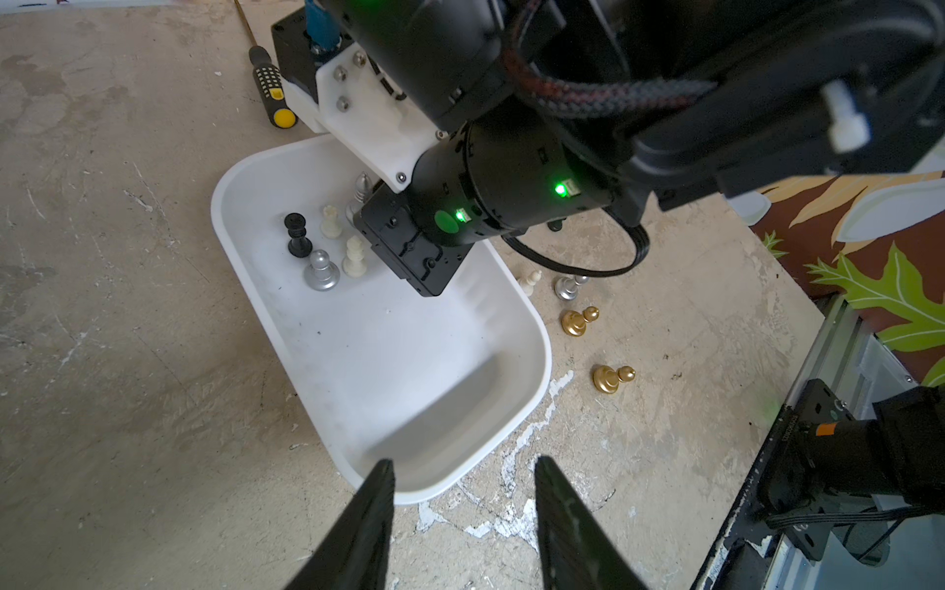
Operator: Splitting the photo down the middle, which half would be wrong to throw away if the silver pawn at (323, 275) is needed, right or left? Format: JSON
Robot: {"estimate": "left"}
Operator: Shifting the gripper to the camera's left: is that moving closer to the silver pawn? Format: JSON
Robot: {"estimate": "yes"}
